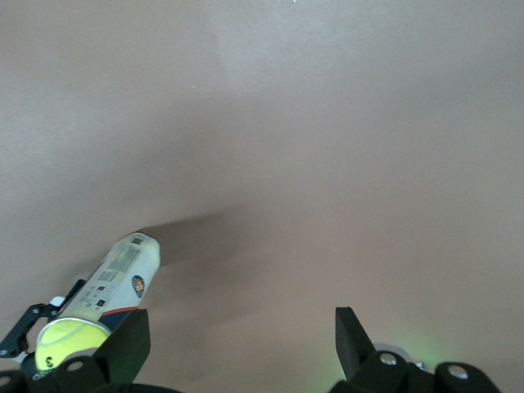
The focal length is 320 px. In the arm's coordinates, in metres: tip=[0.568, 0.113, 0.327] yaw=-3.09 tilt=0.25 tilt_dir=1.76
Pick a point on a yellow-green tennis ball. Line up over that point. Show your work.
Yellow-green tennis ball: at (64, 337)
Where the gripper would land: (245, 158)
Gap right in the picture: about -0.182 m
Gap up in the picture: about -0.123 m
Picture right, in the arm's axes = (cos(yaw), sin(yaw)) = (cos(-3.09), sin(-3.09)) = (-0.999, -0.052)
Picture up, in the arm's axes = (-sin(yaw), cos(yaw)) = (0.052, -0.999)
Move = gap right * picture right + gap up * picture up = -0.182 * (-0.999, -0.052) + (-0.123) * (0.052, -0.999) = (0.175, 0.132) m
New position = tip + move = (0.568, 0.113) + (0.175, 0.132) = (0.743, 0.245) m
Distance to move = sqrt(0.175^2 + 0.132^2) = 0.219 m
Already lined up (within 0.02 m)? 0.219 >= 0.02, so no
